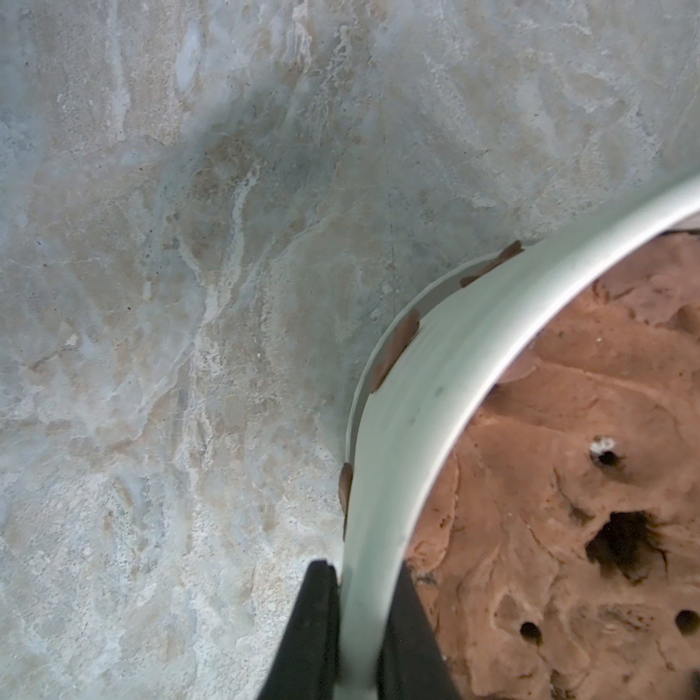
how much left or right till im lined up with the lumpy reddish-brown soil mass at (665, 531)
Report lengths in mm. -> That's 89 mm to the right.
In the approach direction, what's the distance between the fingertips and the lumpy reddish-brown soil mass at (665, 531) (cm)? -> Around 1.7 cm forward.
